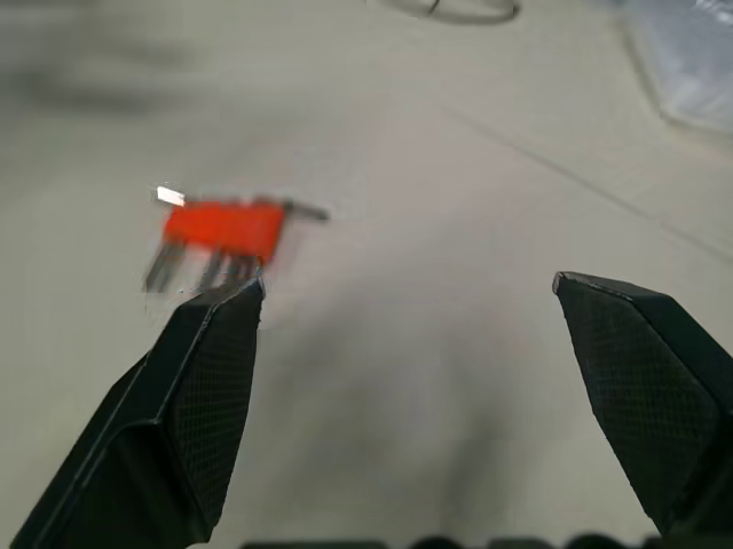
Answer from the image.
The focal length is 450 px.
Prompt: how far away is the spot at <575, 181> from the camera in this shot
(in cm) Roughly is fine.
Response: 28 centimeters

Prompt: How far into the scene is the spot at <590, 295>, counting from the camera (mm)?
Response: 88 millimeters

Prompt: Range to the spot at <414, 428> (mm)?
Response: 154 millimeters

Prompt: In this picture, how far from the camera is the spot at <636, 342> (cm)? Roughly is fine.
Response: 7 centimeters

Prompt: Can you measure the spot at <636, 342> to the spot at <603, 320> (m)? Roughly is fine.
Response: 0.01 meters

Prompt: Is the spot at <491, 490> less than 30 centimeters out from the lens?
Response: yes

